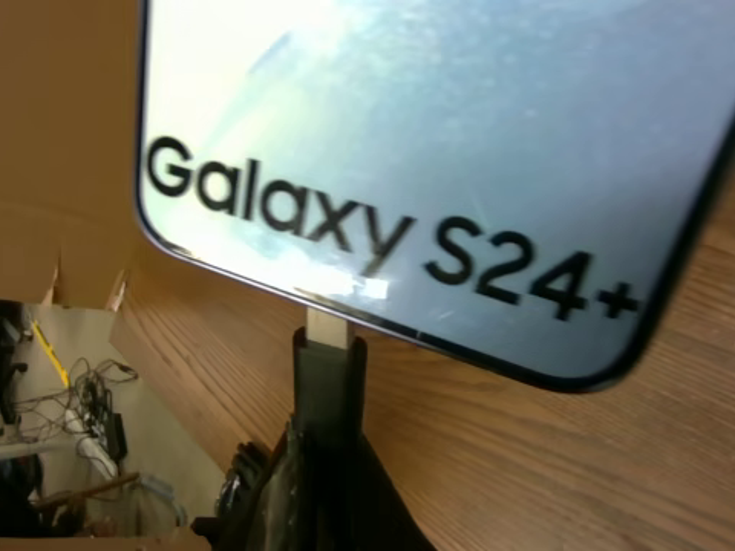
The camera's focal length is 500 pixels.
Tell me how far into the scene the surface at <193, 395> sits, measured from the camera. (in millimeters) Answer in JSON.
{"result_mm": 659}

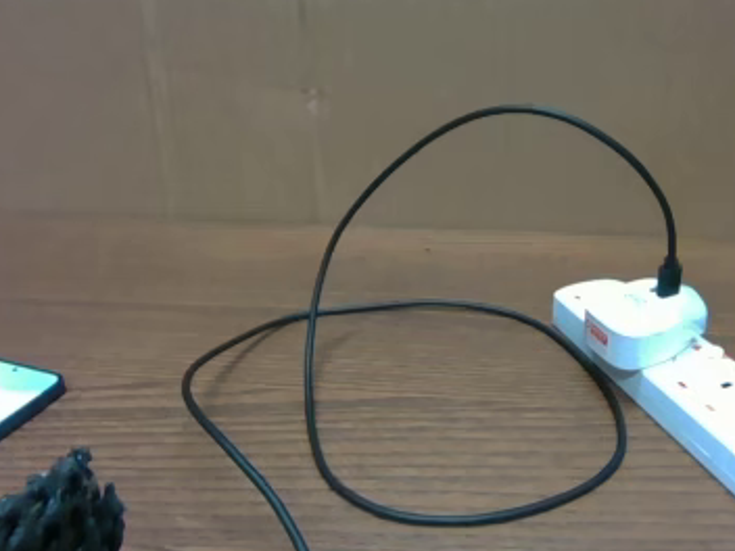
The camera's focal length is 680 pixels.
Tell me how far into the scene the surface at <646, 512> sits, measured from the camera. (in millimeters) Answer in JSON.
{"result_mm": 317}

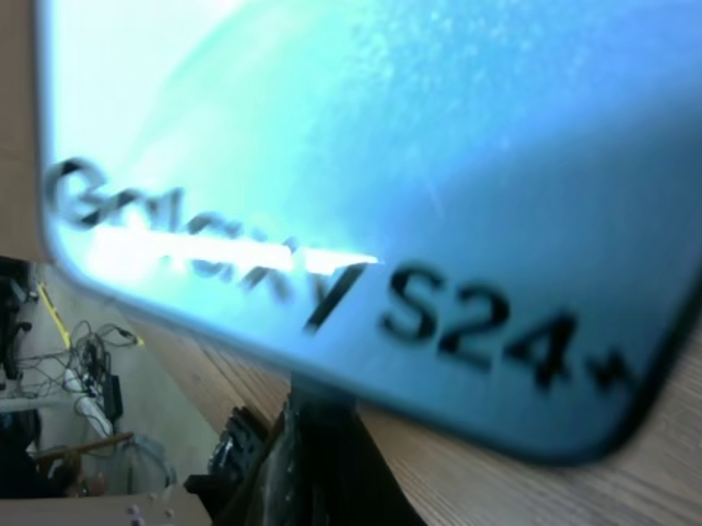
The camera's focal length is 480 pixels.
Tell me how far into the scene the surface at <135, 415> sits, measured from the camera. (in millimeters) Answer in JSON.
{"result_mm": 2280}

